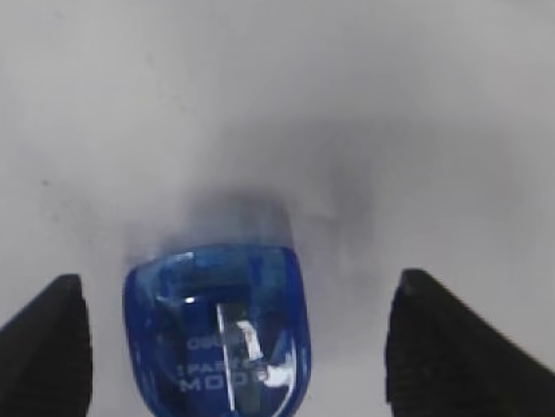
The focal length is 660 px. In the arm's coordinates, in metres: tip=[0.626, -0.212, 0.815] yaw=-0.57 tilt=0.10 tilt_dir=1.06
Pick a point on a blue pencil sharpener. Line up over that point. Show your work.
Blue pencil sharpener: pixel (219, 335)
Going straight down, the gripper lands at: (234, 267)
Offset right in the picture ≈ -0.003 m
Offset up in the picture ≈ -0.012 m
Picture right, in the arm's axes = (cos(yaw), sin(yaw)) = (cos(-0.57), sin(-0.57)) = (0.842, -0.540)
Picture up, in the arm's axes = (-sin(yaw), cos(yaw)) = (0.540, 0.842)
Move = offset right × picture right + offset up × picture up = -0.003 × (0.842, -0.540) + (-0.012) × (0.540, 0.842) = (-0.009, -0.008) m
New position = tip + move = (0.626, -0.212) + (-0.009, -0.008) = (0.617, -0.220) m
Distance to move = √((-0.009)² + (-0.008)²) = 0.012 m
Lined up before the move (within 0.02 m)? 0.012 < 0.02, so yes
